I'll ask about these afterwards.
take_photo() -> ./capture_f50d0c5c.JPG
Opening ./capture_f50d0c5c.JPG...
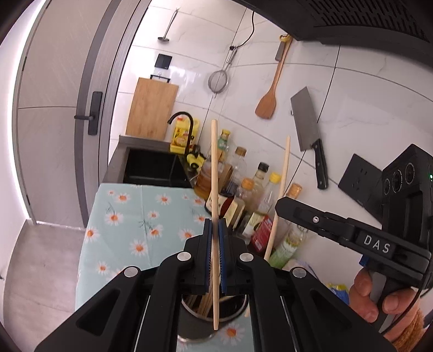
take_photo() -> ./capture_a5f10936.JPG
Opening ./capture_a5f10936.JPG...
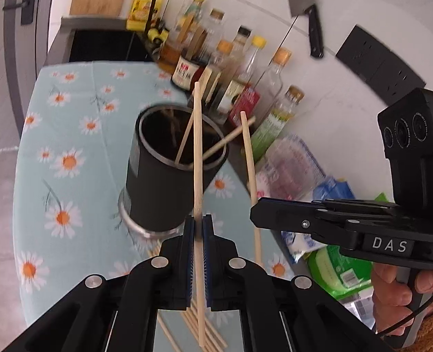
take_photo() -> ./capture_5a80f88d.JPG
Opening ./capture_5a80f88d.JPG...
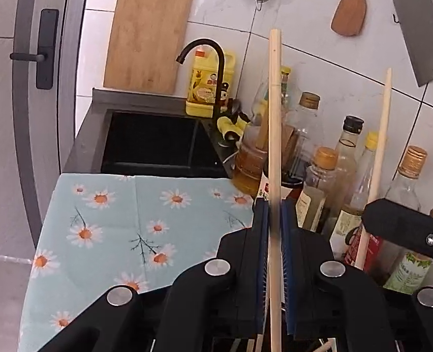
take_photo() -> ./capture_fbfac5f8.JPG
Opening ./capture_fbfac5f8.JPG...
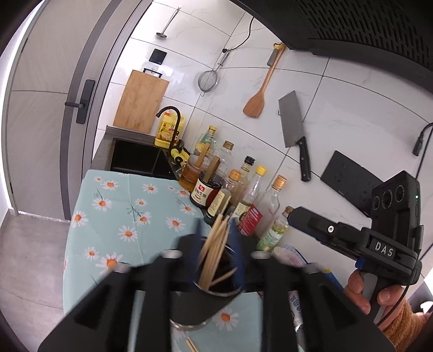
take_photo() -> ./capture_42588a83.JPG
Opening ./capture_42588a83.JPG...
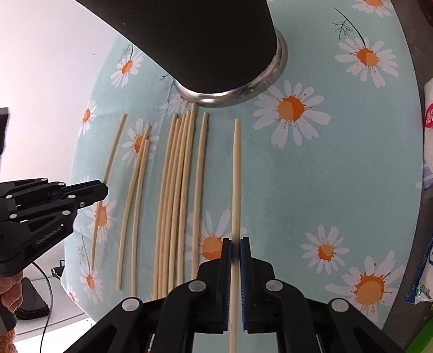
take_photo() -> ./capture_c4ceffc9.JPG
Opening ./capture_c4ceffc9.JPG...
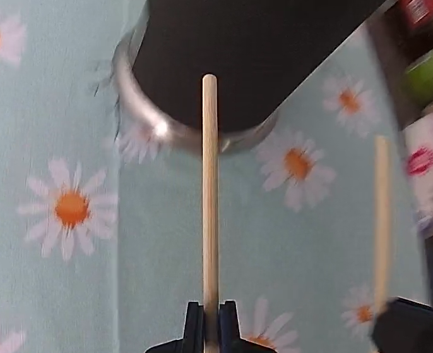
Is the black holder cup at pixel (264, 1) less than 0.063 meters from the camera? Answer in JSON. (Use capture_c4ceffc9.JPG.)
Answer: {"value": false}
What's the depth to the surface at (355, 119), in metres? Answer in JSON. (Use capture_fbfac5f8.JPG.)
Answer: {"value_m": 0.304}
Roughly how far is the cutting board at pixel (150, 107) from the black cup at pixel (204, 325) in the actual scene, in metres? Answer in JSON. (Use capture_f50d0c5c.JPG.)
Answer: {"value_m": 1.043}
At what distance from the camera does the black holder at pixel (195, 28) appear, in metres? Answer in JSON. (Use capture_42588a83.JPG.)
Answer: {"value_m": 0.103}
